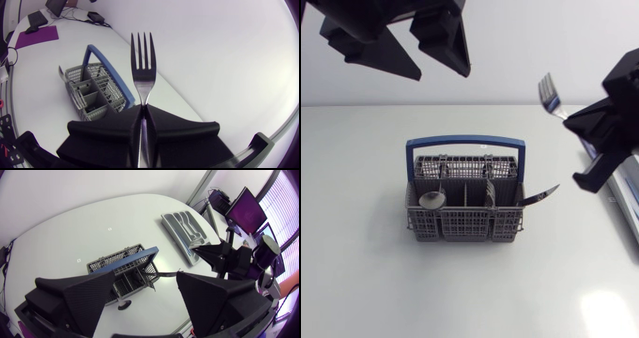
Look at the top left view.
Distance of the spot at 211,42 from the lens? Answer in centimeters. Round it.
53 cm or so.
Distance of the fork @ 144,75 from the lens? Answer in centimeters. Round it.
12 cm or so.
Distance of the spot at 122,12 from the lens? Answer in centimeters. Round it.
84 cm or so.
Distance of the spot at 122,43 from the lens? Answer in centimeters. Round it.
83 cm or so.
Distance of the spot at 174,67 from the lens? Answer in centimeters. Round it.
72 cm or so.
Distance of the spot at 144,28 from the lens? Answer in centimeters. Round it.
77 cm or so.
